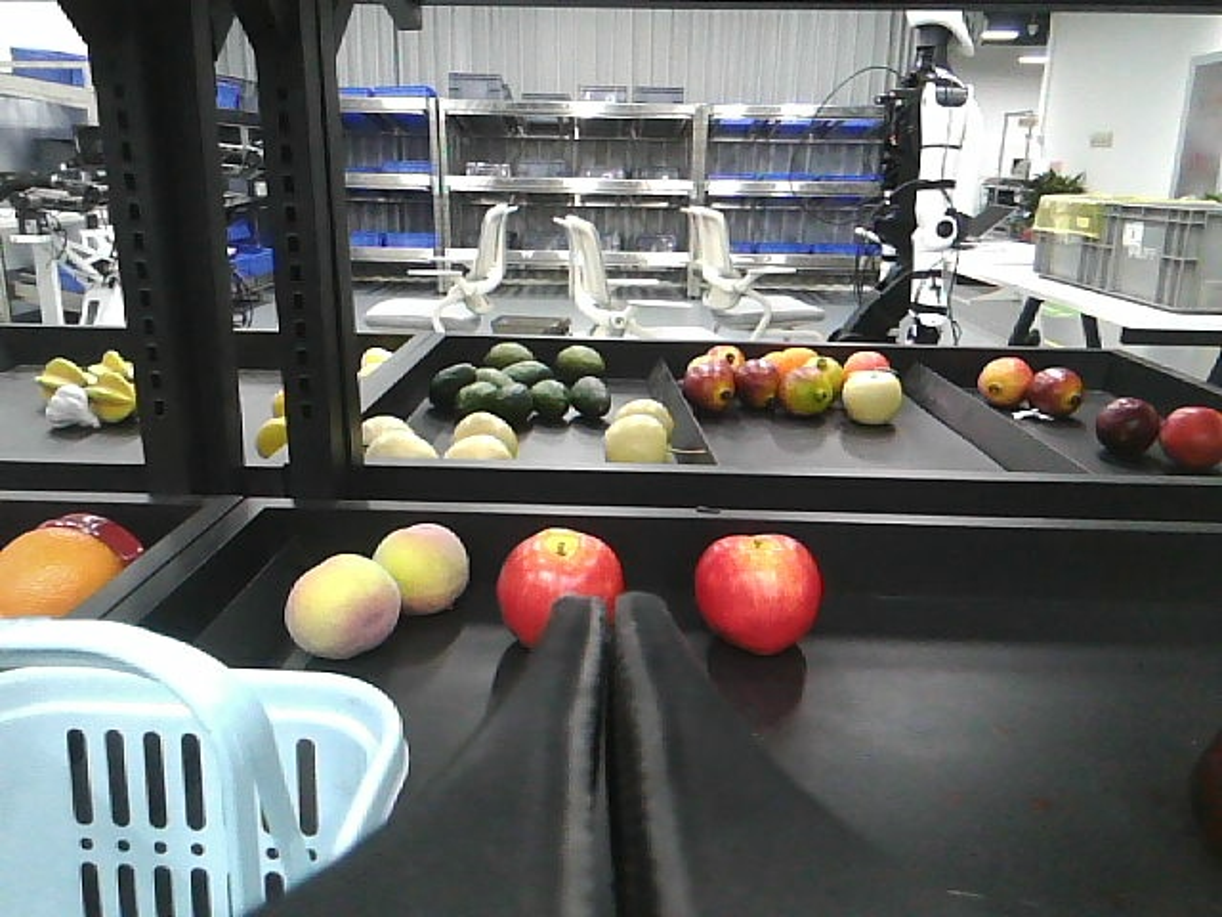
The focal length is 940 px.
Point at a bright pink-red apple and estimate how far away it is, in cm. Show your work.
Pixel: (554, 564)
Edges: (499, 604), (616, 557)
Apparent size = √((616 - 499)² + (604 - 557)²) = 126 px
Real size ≈ 9.5 cm
Distance = focal length · real size / apparent size = 940 · 9.5 / 126 = 70.9 cm
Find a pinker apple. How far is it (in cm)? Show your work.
Pixel: (757, 581)
Edges: (695, 594), (821, 594)
Apparent size = 821 - 695 = 126 px
Real size ≈ 9.5 cm
Distance = focal length · real size / apparent size = 940 · 9.5 / 126 = 70.9 cm
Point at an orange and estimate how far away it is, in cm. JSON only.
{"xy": [52, 568], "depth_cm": 68.9}
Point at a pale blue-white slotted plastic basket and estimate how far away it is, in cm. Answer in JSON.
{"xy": [146, 753], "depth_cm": 40.3}
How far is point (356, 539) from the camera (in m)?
0.83
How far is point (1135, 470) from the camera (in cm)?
119.1
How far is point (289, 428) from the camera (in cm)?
84.5
